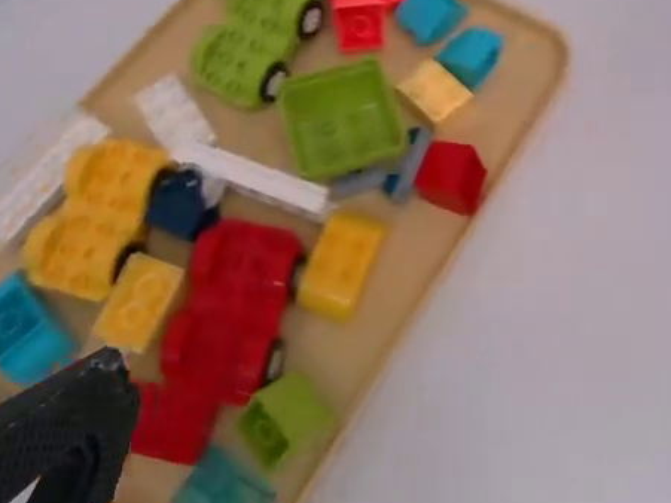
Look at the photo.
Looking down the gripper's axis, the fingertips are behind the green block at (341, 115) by 27 cm.
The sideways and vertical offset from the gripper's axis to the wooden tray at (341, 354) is 4 cm left and 16 cm down.
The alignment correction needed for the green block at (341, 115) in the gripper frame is 4 cm left and 5 cm down.
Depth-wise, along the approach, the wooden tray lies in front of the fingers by 18 cm.
